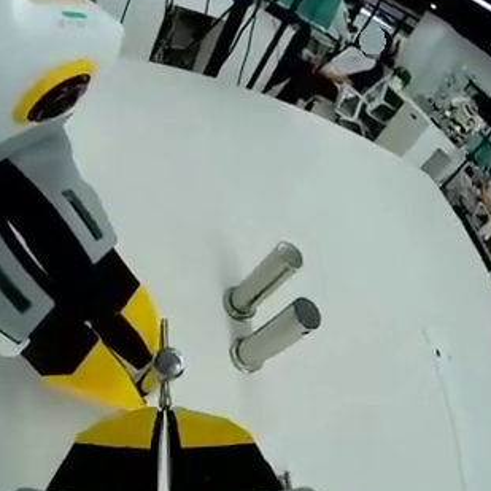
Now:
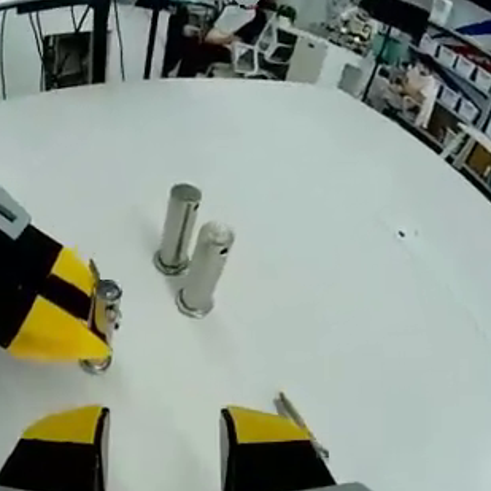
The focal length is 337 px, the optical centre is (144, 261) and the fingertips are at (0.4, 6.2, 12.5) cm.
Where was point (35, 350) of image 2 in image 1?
[73, 384]
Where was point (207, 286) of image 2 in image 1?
[269, 351]
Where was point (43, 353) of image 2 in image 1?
[79, 388]
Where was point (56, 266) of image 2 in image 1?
[127, 306]
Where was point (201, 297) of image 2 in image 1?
[257, 357]
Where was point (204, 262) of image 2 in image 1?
[280, 331]
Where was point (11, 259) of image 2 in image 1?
[83, 285]
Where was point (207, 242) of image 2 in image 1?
[294, 318]
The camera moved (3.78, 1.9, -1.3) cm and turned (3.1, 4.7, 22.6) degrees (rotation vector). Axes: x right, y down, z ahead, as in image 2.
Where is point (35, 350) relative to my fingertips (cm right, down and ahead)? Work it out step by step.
Match in image 1: (73, 384)
Lens distortion: too large to triangulate
Depth by eye ≈ 13.8 cm
Right of the camera ≈ -4.8 cm
Down from the camera ≈ 3.9 cm
Offset = (right, down, depth) - fingertips = (-4.8, 3.9, 13.8) - (0.4, 6.2, 12.5) = (-5.2, -2.3, 1.3) cm
Between the fingers? no
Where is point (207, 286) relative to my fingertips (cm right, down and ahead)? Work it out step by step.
Match in image 1: (269, 351)
Lens distortion: too large to triangulate
Depth by eye ≈ 20.2 cm
Right of the camera = (x - centre x) × depth / focal length = (207 - 144) × 20.2 / 337 = 3.8 cm
Down from the camera = (y - centre y) × depth / focal length = (286 - 261) × 20.2 / 337 = 1.5 cm
Offset = (right, down, depth) - fingertips = (3.8, 1.5, 20.2) - (0.4, 6.2, 12.5) = (3.4, -4.7, 7.7) cm
Between the fingers? no
